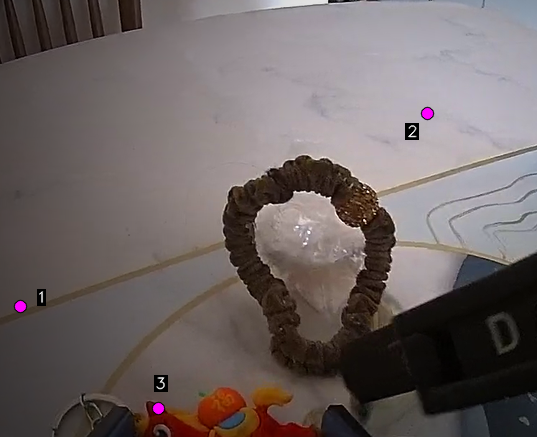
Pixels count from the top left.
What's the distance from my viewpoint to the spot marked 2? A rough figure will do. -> ~0.33 meters.
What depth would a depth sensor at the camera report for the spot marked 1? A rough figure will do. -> ~0.20 meters.
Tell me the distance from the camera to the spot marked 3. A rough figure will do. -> ~0.15 meters.
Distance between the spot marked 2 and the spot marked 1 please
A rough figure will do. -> ~0.26 meters.
